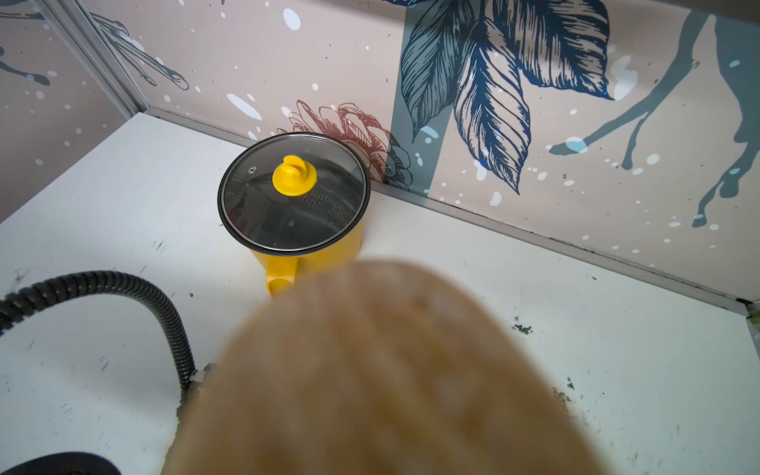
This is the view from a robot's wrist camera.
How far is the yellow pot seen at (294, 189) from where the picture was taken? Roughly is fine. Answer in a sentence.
The yellow pot seen at (294, 189) is at a depth of 30 centimeters.
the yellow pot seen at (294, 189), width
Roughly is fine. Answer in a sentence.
In reality, the yellow pot seen at (294, 189) is 17 centimeters wide.
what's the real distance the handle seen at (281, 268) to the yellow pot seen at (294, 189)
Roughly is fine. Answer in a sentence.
The estimated distance from the yellow pot seen at (294, 189) to the handle seen at (281, 268) is 8 centimeters.
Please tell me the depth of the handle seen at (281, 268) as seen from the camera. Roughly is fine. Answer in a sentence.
The handle seen at (281, 268) appears at a camera distance of 27 centimeters.
